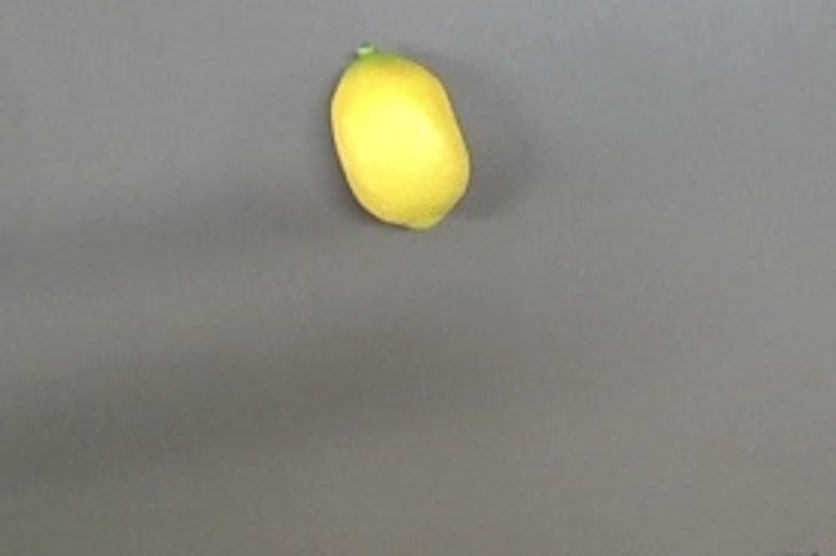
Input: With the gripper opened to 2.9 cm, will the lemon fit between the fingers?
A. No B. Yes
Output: A.
